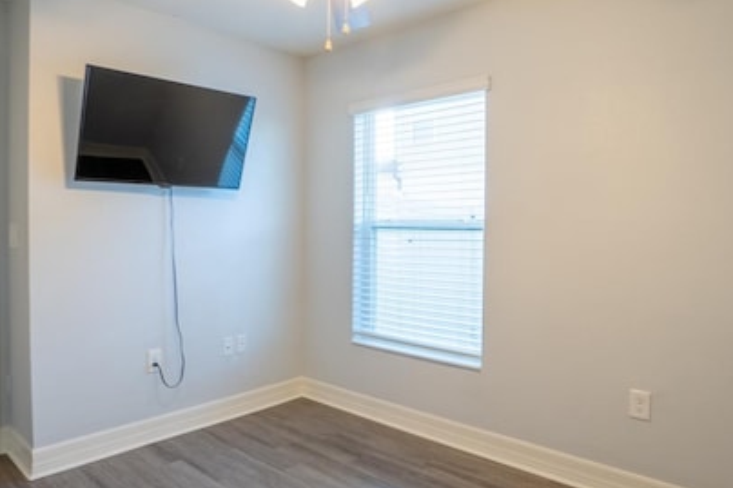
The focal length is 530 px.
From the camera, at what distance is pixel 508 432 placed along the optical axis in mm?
2829

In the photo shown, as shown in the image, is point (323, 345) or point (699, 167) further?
point (323, 345)

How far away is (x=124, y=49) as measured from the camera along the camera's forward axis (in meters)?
2.72

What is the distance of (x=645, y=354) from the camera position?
8.04ft

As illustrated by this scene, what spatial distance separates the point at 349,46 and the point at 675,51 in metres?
1.87

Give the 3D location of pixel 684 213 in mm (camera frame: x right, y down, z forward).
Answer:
(1319, -130, 2341)

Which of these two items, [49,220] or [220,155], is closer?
[49,220]

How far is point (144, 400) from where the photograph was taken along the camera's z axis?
9.46 feet

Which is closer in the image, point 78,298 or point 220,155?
point 78,298

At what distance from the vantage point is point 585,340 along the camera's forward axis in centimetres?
260

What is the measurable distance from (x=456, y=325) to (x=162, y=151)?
1.91 metres

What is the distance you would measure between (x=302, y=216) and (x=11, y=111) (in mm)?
1896

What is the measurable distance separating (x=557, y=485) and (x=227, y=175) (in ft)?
7.95

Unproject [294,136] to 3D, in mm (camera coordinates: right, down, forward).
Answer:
(-523, -763, 3704)

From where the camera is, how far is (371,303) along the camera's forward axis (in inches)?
137

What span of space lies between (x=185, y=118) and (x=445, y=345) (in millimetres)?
1962

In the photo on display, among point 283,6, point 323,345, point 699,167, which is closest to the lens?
point 699,167

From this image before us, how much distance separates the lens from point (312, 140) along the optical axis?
372cm

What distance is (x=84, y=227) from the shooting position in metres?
2.61

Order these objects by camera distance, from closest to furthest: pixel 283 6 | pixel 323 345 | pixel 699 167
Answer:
pixel 699 167
pixel 283 6
pixel 323 345

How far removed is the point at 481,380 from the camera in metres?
2.92

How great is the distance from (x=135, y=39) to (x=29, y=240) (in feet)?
3.99

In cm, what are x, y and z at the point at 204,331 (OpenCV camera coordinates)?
(-102, 54, 319)
